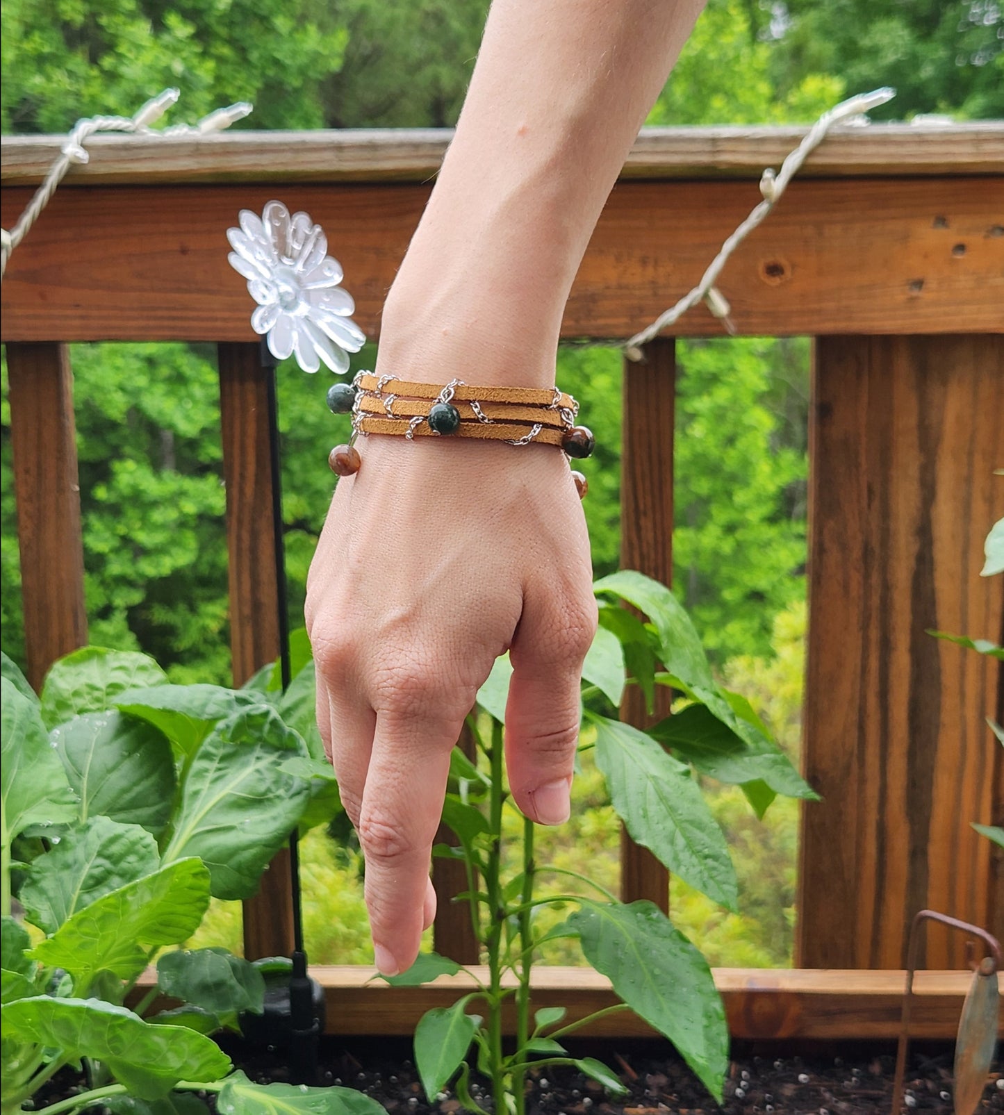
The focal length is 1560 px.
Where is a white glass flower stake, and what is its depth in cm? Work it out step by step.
Position in the image: (296, 287)
Edges: (249, 210), (338, 372)
Size in pixels = sqrt((338 - 249)**2 + (372 - 210)**2) = 185 px
True size ~ 12.6 cm
Distance from the camera = focal length * true size / size in pixels = 1560 * 12.6 / 185 = 106.2 cm
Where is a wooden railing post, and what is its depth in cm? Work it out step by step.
Position in the image: (254, 592)
Edges: (241, 347), (272, 954)
Size in pixels = sqrt((272 - 241)**2 + (954 - 347)**2) = 608 px
True size ~ 54.2 cm
Distance from the camera = focal length * true size / size in pixels = 1560 * 54.2 / 608 = 139.1 cm
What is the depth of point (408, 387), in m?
0.867
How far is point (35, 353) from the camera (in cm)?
136.2
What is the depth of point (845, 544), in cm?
139.6
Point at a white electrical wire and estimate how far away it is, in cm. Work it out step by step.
Position in the image: (755, 219)
Edges: (639, 359), (887, 87)
Size in pixels = sqrt((887 - 639)**2 + (359 - 87)**2) = 368 px
True size ~ 29.4 cm
Distance from the camera = focal length * true size / size in pixels = 1560 * 29.4 / 368 = 124.6 cm
